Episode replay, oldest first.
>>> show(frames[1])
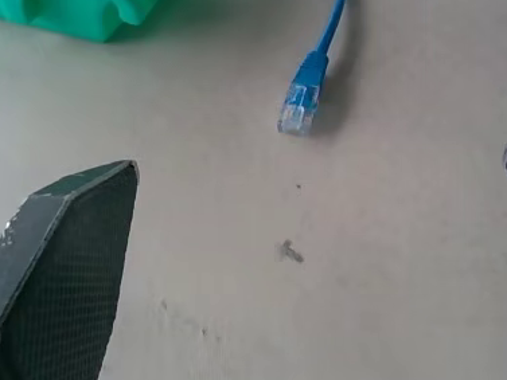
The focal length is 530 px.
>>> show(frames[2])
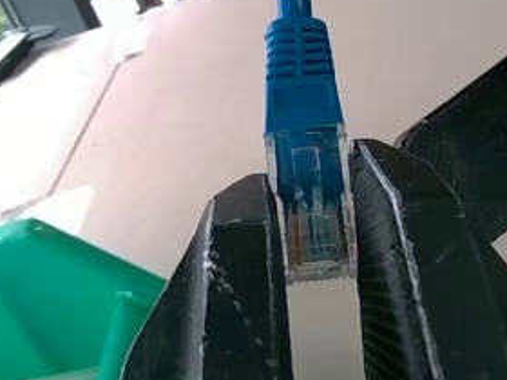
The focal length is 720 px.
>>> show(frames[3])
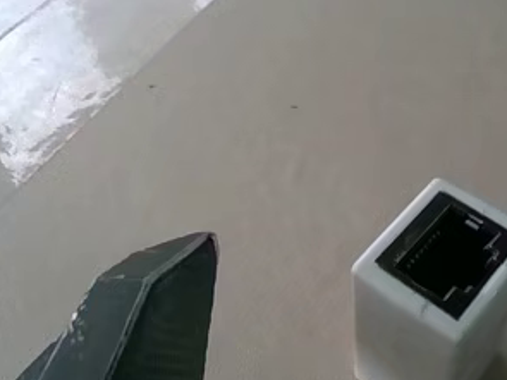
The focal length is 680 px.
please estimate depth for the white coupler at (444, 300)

8.7 centimeters

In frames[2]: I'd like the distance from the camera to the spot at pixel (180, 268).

7.6 centimeters

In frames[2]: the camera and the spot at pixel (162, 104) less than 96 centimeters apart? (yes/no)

yes

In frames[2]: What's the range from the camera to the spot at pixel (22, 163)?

46.9 centimeters

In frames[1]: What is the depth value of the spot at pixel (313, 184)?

17.9 centimeters

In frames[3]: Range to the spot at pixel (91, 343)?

6.9 centimeters

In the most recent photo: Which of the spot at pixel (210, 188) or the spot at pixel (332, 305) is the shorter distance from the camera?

the spot at pixel (332, 305)

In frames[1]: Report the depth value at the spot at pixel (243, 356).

14.1 centimeters

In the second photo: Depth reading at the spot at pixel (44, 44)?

67.2 centimeters

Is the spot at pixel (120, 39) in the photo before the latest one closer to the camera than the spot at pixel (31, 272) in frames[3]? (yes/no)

no

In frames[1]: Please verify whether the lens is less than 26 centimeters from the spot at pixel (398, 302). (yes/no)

yes

